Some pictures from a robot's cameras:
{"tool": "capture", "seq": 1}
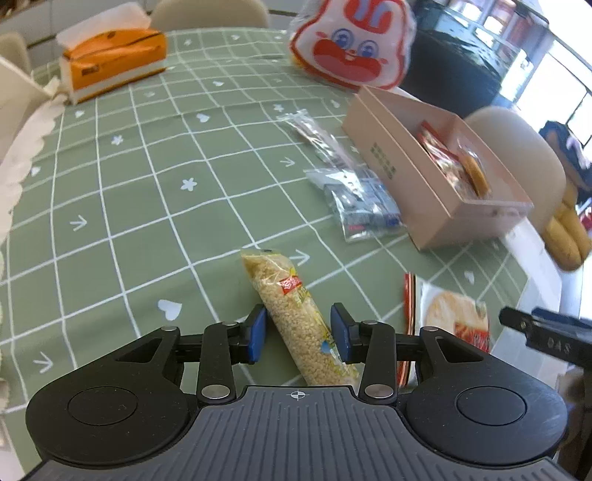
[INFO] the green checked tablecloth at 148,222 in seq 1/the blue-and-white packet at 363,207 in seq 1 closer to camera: the green checked tablecloth
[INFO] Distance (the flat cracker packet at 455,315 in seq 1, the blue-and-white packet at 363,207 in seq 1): 12.1cm
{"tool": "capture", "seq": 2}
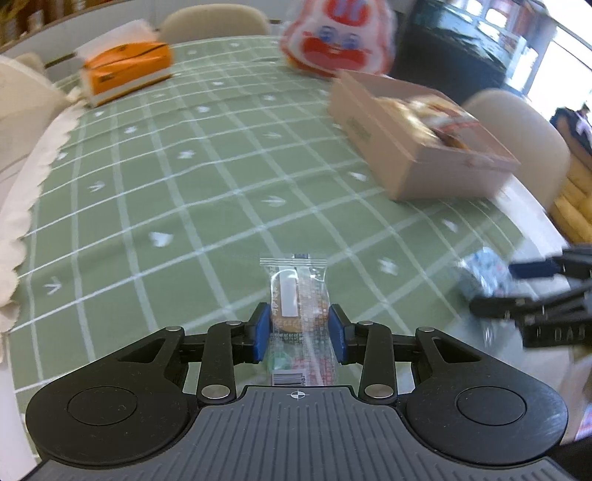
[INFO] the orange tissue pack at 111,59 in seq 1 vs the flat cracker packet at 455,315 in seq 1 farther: the orange tissue pack
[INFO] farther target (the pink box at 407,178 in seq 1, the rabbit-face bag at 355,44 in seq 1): the rabbit-face bag
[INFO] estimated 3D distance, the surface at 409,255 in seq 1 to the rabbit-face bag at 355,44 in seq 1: 36.3cm
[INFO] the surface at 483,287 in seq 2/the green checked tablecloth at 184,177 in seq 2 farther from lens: the green checked tablecloth at 184,177 in seq 2
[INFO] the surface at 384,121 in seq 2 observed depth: 25.5cm
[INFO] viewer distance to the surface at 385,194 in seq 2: 26.7cm
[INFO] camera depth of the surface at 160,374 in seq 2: 6.2cm
